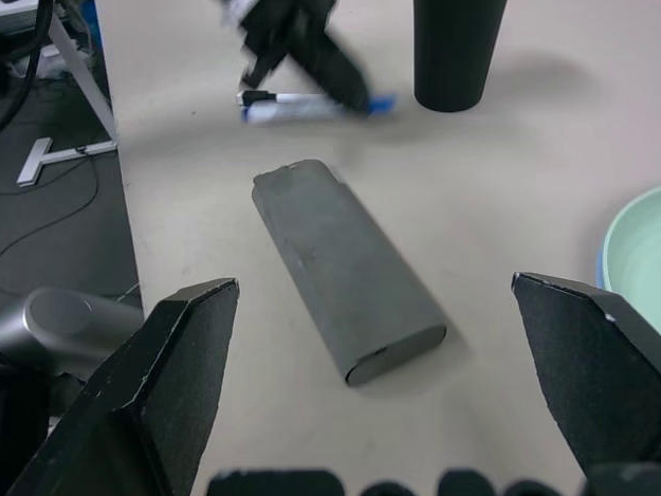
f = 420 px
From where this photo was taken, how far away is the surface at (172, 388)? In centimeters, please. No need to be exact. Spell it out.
seven centimetres
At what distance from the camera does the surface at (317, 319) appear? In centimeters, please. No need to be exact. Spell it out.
twenty-two centimetres
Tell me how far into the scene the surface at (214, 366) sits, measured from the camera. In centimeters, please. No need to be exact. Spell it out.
nine centimetres
